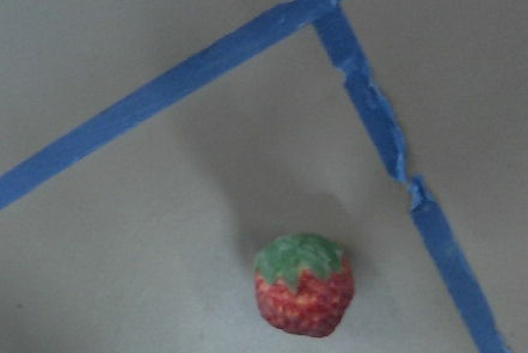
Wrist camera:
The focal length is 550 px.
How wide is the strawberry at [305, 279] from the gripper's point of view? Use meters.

0.030 m.

